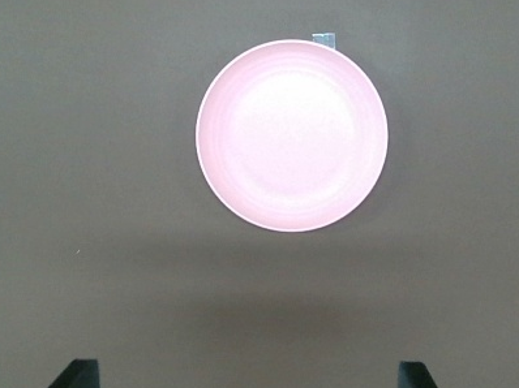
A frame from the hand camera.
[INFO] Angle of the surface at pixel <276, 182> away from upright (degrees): 89°
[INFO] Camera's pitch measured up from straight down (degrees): 8°
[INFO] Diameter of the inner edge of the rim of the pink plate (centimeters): 18.3cm
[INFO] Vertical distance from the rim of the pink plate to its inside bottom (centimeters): 1.3cm
